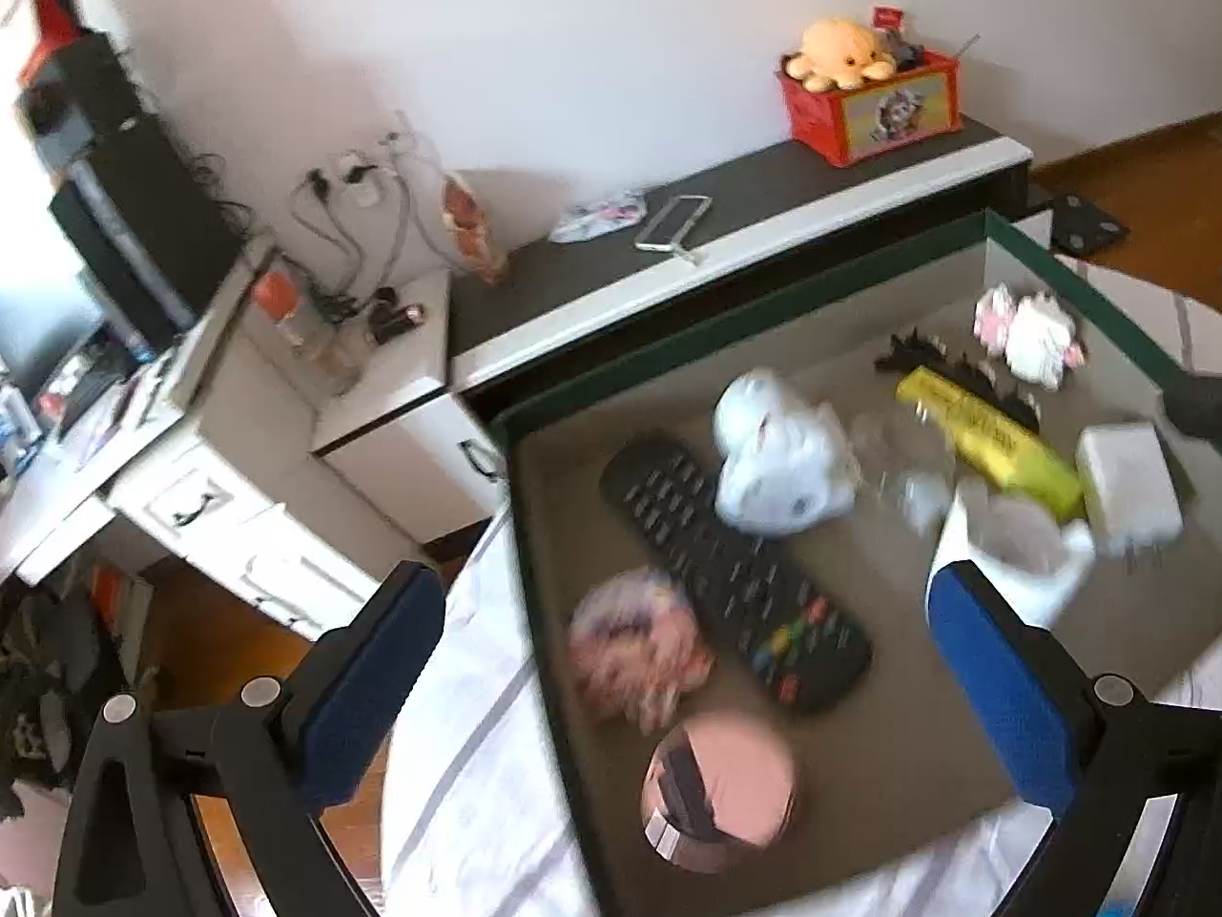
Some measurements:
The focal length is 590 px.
### How wide must the gripper open to fit around the black remote?
(A) 0.063 meters (B) 0.099 meters (C) 0.040 meters
(C)

### Which sits further from the lens, the orange plush or the black remote?
(A) the orange plush (B) the black remote
(A)

